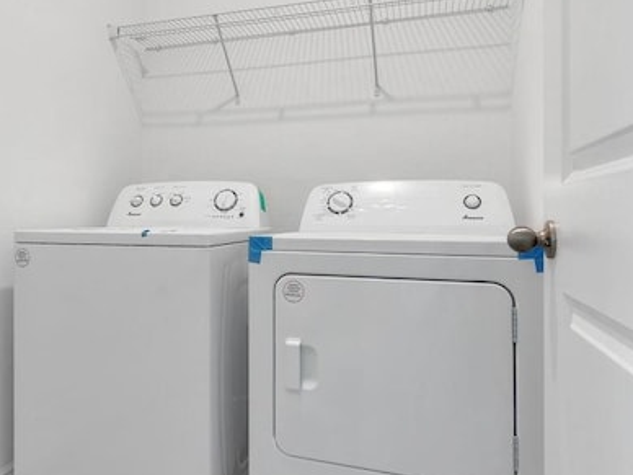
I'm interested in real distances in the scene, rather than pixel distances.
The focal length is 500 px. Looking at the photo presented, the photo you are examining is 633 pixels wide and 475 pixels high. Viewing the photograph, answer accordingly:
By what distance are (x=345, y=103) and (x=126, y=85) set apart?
0.97 meters

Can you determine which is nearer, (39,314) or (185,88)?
(39,314)

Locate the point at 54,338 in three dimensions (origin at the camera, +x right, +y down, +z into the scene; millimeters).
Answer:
(-773, 297, 1371)

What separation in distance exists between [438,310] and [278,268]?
40 cm

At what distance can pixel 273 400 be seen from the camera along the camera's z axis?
4.20 ft

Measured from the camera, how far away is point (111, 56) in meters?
2.08

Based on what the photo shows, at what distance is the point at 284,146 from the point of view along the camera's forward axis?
217 centimetres

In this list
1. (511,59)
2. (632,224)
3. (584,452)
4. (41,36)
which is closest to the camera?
(632,224)

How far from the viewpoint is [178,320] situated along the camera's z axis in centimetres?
131

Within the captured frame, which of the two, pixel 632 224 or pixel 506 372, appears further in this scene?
pixel 506 372

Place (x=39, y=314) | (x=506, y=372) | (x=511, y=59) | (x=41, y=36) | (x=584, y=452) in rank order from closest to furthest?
(x=584, y=452) < (x=506, y=372) < (x=39, y=314) < (x=41, y=36) < (x=511, y=59)

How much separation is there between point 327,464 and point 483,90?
1487mm

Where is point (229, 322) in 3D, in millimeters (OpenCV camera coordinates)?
(-255, 245, 1412)

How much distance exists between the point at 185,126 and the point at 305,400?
148cm

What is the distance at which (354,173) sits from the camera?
210 cm

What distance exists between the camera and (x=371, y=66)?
2113mm

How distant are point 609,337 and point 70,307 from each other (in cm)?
128

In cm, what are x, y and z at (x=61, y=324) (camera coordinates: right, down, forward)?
(-75, 25, 137)

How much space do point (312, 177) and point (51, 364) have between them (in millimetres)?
1244

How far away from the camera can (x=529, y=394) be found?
116 centimetres

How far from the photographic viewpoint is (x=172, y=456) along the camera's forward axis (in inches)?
51.0

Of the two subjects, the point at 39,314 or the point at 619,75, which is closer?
the point at 619,75

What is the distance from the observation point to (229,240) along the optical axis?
144 centimetres
